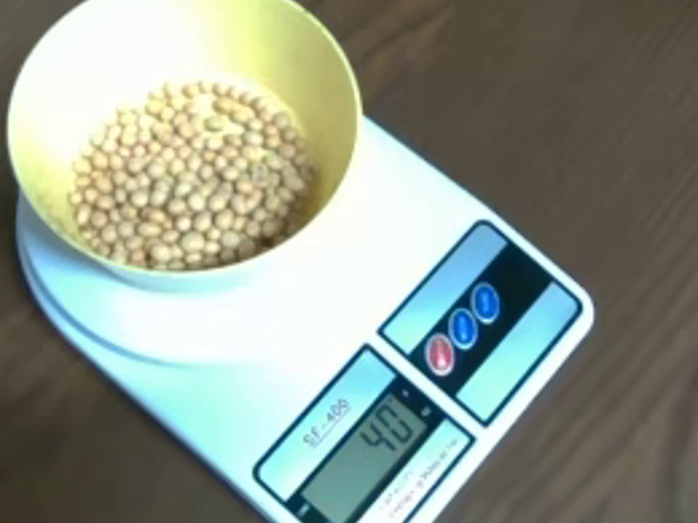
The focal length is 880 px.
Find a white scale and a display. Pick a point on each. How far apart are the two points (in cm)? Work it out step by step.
White scale: at (342, 379), depth ~ 32.9 cm
Display: at (371, 451), depth ~ 32.4 cm
Offset in the image plane ~ 2.9 cm
Depth offset = 32.9 - 32.4 = 0.5 cm
Total distance = sqrt(offset in the image plane**2 + depth offset**2) = sqrt(2.9**2 + 0.5**2) = 2.9 cm
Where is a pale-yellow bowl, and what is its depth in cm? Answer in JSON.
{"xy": [175, 25], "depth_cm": 32.5}
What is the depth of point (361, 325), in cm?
33.5
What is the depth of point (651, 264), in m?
0.37
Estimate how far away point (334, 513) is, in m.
0.32
